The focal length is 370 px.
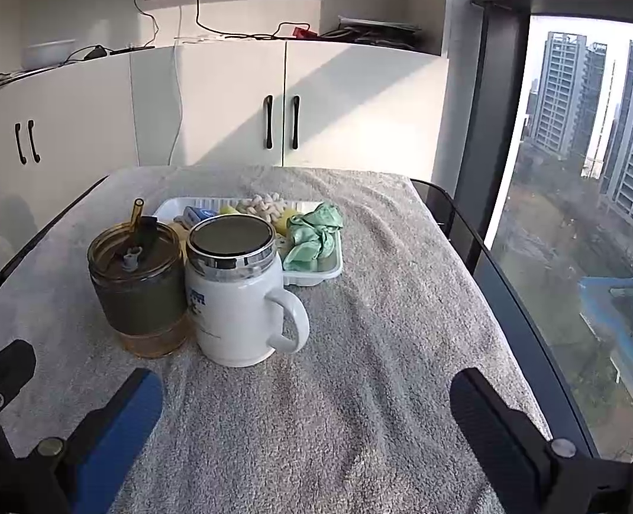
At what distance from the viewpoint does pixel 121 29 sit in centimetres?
96.5

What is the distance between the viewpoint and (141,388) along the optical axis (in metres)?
0.093

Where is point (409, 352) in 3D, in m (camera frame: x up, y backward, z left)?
(-0.096, -0.352, -0.095)

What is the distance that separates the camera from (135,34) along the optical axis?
98.5 centimetres

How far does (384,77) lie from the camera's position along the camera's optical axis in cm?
75.9

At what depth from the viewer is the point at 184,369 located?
12.30 inches

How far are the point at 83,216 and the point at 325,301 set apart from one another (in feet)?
1.564

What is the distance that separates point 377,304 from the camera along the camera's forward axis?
415 millimetres

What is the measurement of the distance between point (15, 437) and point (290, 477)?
0.255m

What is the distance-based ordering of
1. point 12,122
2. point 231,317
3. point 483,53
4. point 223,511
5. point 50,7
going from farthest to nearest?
point 50,7, point 12,122, point 483,53, point 231,317, point 223,511

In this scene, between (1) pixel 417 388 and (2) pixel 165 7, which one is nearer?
(1) pixel 417 388

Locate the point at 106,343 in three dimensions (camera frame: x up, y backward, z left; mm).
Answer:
(-89, -327, 219)

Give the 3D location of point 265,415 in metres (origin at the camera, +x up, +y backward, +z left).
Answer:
(-0.133, -0.281, 0.042)

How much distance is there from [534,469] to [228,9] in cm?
130.8

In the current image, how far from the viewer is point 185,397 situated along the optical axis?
0.944ft

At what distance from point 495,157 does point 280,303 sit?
2.430 feet

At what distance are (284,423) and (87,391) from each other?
0.189 m

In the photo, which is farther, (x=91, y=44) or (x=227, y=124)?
(x=91, y=44)

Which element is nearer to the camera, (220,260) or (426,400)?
(220,260)

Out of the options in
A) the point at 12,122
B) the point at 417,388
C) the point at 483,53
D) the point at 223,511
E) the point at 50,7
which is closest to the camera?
the point at 223,511

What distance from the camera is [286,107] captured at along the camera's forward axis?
79.4 cm

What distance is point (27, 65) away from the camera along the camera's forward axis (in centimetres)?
72.6

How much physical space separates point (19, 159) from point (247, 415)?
1.081 meters
